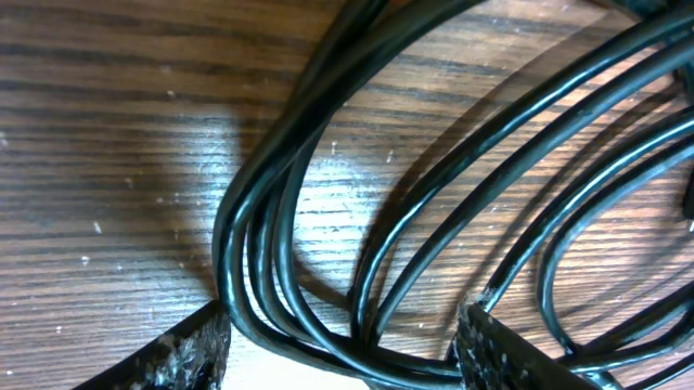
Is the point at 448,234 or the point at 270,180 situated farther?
the point at 448,234

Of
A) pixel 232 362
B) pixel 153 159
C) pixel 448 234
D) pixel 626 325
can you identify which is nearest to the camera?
pixel 153 159

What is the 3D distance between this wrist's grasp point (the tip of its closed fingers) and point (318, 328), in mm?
9

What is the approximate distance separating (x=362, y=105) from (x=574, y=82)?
0.145 feet

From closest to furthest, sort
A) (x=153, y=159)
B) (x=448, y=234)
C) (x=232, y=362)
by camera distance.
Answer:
(x=153, y=159), (x=448, y=234), (x=232, y=362)

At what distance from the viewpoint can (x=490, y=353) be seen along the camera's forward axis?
74 millimetres

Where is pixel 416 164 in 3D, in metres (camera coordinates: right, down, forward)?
(0.016, -0.007, 0.080)

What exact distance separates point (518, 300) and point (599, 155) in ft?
0.187

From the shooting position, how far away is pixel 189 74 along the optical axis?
0.061m

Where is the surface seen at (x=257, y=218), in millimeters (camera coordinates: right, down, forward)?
(-20, 5, 77)

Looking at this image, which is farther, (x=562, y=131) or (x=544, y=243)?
(x=544, y=243)

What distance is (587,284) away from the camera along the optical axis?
123 millimetres

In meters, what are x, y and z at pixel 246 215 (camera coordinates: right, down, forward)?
(-0.021, 0.004, 0.075)

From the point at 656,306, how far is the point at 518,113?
122 millimetres

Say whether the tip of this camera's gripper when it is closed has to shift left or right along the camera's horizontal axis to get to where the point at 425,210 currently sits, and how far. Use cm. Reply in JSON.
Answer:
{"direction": "right", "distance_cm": 2.1}

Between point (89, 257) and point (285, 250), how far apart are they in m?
0.045

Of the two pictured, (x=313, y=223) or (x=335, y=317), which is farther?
(x=335, y=317)

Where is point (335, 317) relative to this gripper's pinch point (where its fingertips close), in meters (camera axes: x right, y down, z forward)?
(-0.003, 0.004, 0.014)

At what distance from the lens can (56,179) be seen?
0.222 ft

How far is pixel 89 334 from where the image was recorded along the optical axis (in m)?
0.094

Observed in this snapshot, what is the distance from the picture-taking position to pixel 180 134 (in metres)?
0.067

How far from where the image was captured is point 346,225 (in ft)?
0.287

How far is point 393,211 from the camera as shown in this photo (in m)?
0.088

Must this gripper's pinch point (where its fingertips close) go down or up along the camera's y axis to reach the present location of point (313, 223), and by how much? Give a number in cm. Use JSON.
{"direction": "up", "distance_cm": 2.7}

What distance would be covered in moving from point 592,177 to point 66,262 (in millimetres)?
129

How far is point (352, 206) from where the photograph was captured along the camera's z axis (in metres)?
0.084

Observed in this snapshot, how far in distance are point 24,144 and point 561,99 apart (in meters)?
0.107
